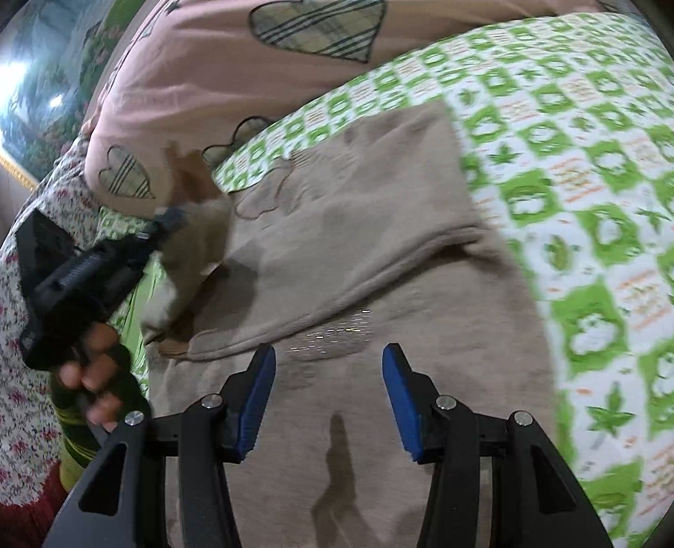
sweater position in the image ... 353,236
the point at 155,204/the point at 431,170 farther from lens ... point at 155,204
farthest of the point at 296,488 and the point at 338,144 ... point at 338,144
